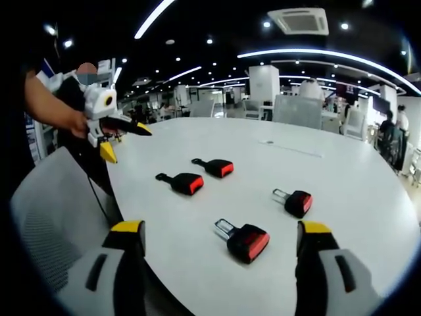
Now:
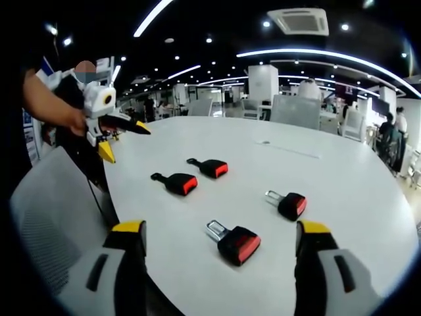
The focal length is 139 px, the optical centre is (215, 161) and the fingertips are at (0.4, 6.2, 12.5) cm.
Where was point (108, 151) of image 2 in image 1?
[110, 152]
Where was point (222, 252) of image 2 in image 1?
[232, 250]
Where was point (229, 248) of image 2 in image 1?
[239, 246]
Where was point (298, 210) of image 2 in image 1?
[304, 208]
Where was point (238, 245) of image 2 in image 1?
[248, 242]
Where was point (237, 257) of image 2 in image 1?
[248, 255]
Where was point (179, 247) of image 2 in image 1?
[187, 246]
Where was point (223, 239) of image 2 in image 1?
[233, 238]
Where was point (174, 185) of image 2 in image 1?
[180, 185]
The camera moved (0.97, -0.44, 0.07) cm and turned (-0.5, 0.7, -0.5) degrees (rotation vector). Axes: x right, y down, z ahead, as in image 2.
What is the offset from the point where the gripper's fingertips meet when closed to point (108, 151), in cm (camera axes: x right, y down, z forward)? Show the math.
Same point in image 1: (110, 152)
Lens distortion: too large to triangulate
Depth: about 19.9 cm
Right of the camera: about -19.5 cm
Down from the camera: about -1.7 cm
From the fingertips = (right, down, depth) - fingertips = (-19.5, -1.7, 19.9) - (0.4, 6.2, 12.5) = (-19.9, -7.9, 7.4) cm
Between the fingers? no
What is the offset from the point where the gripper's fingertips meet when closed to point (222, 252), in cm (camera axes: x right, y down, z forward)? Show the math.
Same point in image 1: (232, 250)
Lens distortion: too large to triangulate
Depth: about 16.3 cm
Right of the camera: about 1.0 cm
Down from the camera: about 12.7 cm
From the fingertips = (right, down, depth) - fingertips = (1.0, 12.7, 16.3) - (0.4, 6.2, 12.5) = (0.6, 6.5, 3.8) cm
Between the fingers? no
